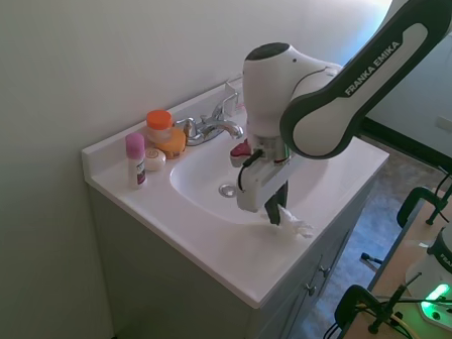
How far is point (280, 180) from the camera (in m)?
0.731
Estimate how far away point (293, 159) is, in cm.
74.8
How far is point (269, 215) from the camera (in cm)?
78.5
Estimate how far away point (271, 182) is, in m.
0.704
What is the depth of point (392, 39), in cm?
45.8
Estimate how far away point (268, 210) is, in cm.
77.3
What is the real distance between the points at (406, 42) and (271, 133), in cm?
24.6
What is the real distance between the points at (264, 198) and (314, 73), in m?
0.229
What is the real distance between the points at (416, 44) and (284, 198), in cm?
39.4
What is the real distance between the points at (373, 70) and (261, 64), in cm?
17.2
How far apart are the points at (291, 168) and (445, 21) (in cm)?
36.9
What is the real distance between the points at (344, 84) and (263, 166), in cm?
21.8
